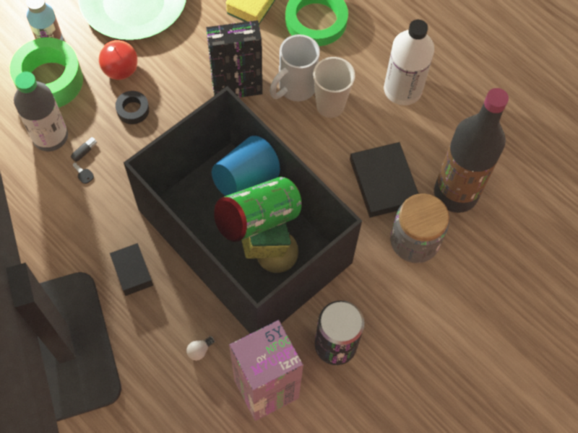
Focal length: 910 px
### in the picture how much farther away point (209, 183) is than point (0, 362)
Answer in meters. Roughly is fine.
0.6

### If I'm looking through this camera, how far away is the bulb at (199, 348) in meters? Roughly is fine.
1.4

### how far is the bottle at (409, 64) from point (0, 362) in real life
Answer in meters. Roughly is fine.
0.8

